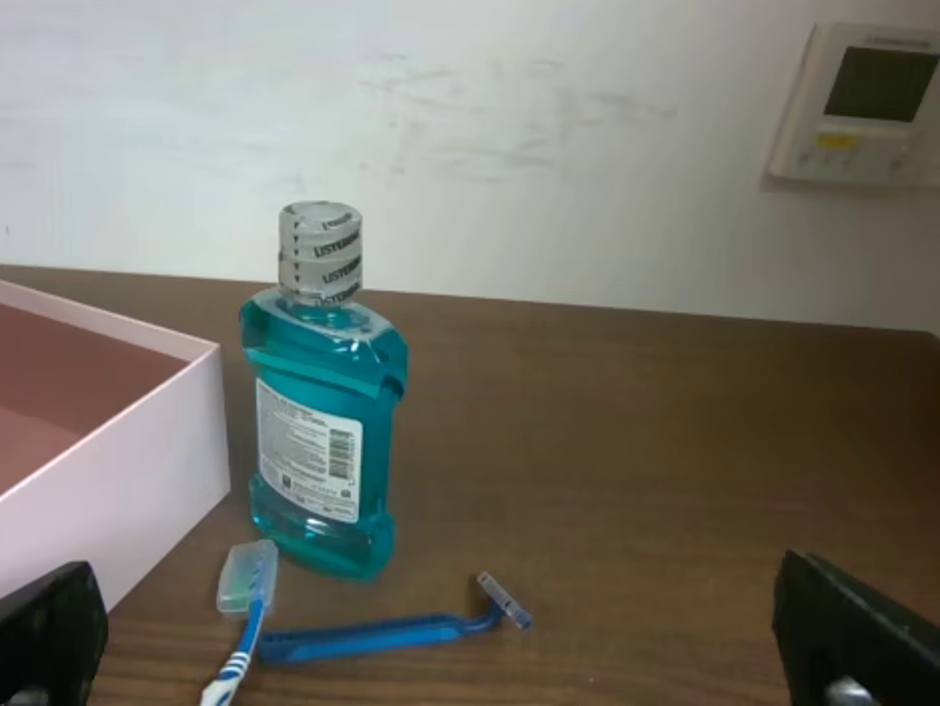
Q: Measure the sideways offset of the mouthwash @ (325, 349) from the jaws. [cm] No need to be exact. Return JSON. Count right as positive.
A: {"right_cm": -4}
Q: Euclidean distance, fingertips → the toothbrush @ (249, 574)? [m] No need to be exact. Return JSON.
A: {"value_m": 0.23}
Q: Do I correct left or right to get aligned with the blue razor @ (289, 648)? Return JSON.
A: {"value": "left"}
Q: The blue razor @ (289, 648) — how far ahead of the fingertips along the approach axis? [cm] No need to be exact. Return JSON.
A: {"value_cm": 12}
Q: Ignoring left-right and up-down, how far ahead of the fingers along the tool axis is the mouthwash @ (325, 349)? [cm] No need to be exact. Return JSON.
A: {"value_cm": 16}
